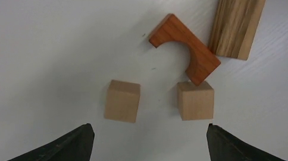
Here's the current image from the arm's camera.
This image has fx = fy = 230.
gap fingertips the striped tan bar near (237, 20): 11.8 cm
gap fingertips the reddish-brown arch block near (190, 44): 8.7 cm
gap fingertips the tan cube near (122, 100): 6.9 cm
